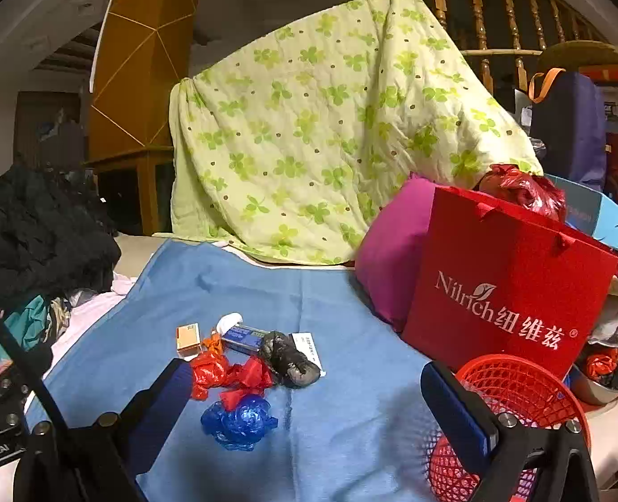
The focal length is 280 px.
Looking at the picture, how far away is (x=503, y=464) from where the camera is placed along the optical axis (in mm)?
40

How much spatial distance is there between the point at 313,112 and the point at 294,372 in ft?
3.40

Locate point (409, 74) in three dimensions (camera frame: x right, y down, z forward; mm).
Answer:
(366, -661, 809)

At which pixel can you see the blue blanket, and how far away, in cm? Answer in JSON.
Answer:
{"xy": [345, 434], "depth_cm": 32.4}

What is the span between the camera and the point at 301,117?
1078mm

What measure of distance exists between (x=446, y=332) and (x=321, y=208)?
762 mm

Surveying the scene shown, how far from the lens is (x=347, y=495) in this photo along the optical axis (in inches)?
9.11

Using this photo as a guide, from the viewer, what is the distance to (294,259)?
3.282 ft

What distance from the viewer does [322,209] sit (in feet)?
3.63

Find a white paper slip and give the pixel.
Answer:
(310,348)

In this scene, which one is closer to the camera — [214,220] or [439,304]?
[439,304]

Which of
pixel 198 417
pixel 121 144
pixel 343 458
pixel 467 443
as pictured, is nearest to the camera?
pixel 467 443

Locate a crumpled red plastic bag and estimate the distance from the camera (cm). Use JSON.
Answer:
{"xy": [524, 188], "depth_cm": 41.7}

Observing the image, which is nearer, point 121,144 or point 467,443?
point 467,443

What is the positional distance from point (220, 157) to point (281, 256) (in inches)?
20.38

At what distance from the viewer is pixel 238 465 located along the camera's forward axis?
26.7cm

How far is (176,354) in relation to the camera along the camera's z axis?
1.566ft

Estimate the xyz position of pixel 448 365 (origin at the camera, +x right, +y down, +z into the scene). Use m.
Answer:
(0.271, 0.213, 0.447)

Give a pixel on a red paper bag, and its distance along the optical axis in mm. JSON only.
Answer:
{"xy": [506, 291], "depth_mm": 322}

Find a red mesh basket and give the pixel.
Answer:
(520,394)

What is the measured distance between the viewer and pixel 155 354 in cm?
46.6

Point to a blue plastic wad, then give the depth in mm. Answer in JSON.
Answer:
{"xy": [238, 421], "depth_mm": 285}

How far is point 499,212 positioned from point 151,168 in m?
1.21
